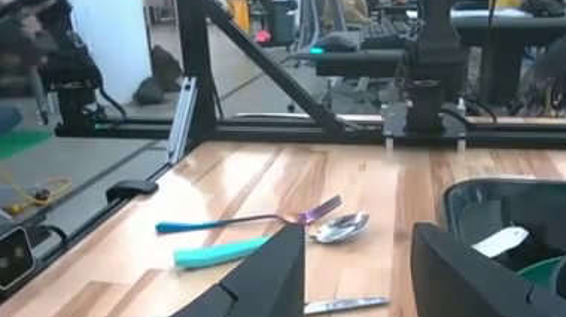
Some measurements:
**Question:** what depth is the surface at (195, 133) at
Tell me briefly.
**Answer:** It's roughly 81.7 cm from the lens.

**Question:** Which sits further from the lens, the surface at (562, 167) or the surface at (139, 228)? Tell me briefly.
**Answer:** The surface at (562, 167), I'd say.

**Question:** Using depth, how far is the surface at (195, 133) from the surface at (157, 292)? Tell me briefly.
**Answer:** Around 43.2 cm, point to point.

**Question:** What distance separates the surface at (536, 42) from the surface at (562, 167)? Tell me briefly.
**Answer:** The distance is about 65.5 cm.

**Question:** Which lies at a shorter distance from the camera: the surface at (157, 292) or the surface at (536, 42)? Tell me briefly.
**Answer:** I'd say the surface at (157, 292).

